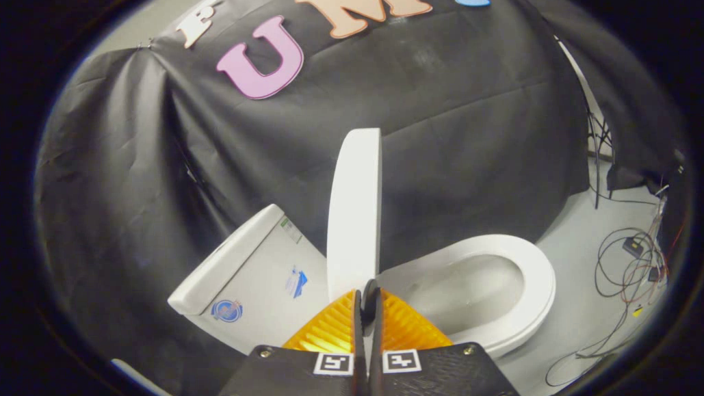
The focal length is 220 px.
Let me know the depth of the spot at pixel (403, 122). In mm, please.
634 mm

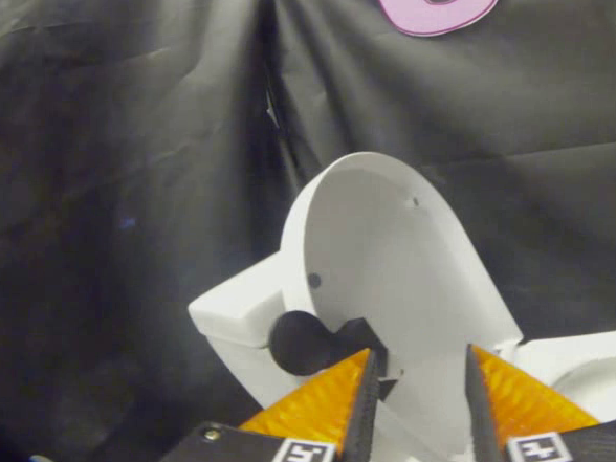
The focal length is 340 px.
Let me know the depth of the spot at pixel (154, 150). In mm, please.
555 mm

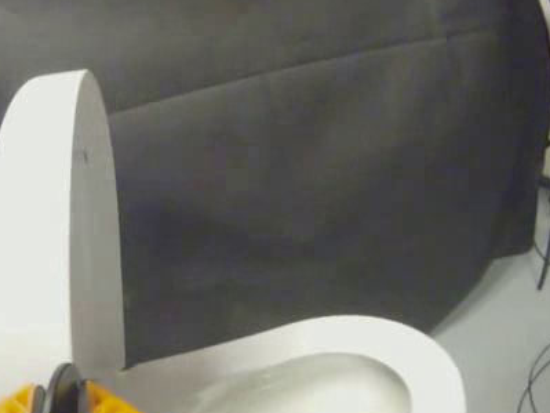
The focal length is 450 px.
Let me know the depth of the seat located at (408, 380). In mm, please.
429 mm

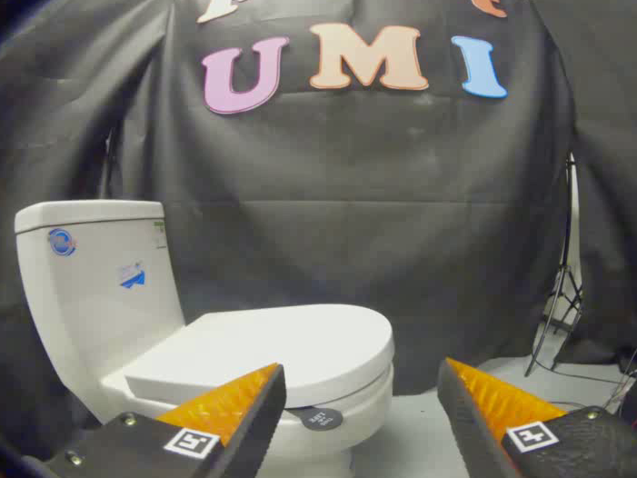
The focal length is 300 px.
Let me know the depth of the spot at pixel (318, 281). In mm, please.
860 mm

